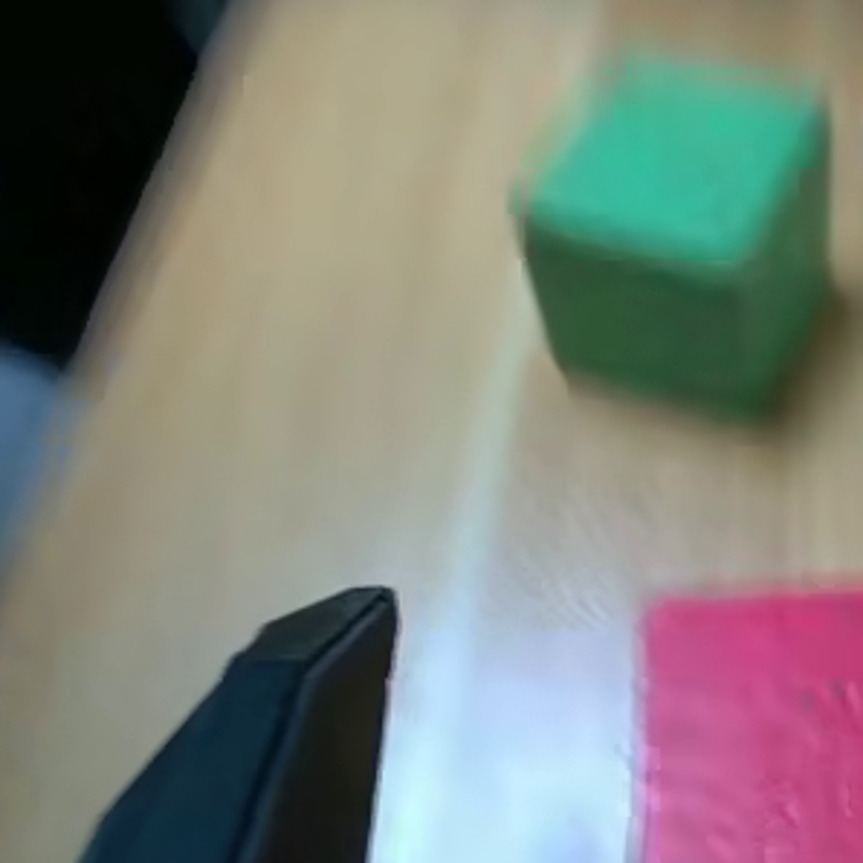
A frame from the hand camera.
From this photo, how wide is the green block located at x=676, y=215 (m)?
0.057 m

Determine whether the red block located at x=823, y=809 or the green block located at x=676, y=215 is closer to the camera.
The red block

